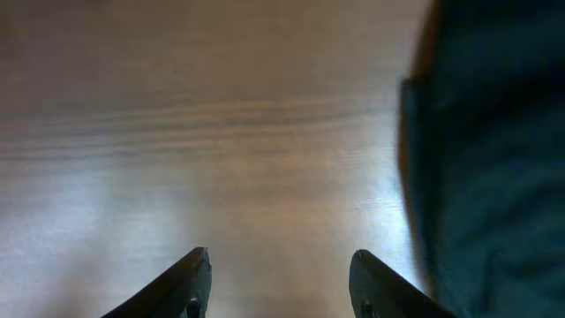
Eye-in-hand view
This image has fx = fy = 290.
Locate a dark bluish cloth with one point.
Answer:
(x=494, y=159)
